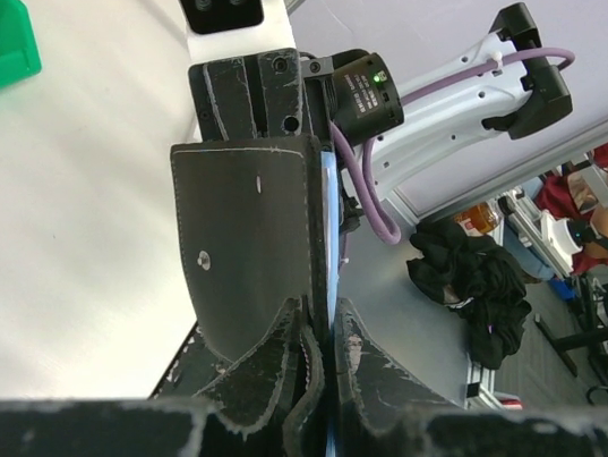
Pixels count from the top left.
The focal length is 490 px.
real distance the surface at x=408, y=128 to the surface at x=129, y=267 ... 33cm
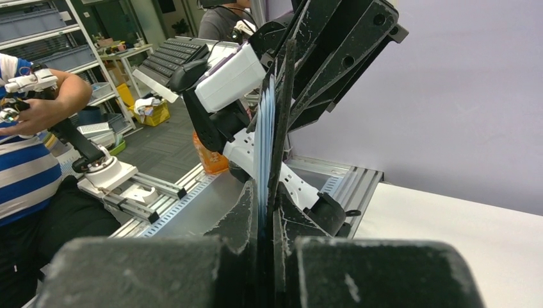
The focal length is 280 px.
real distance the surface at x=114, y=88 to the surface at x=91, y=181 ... 294cm
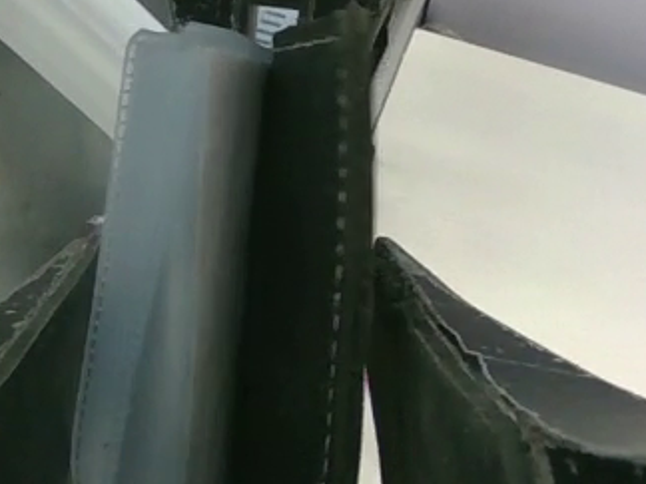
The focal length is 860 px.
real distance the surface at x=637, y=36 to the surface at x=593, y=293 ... 23cm
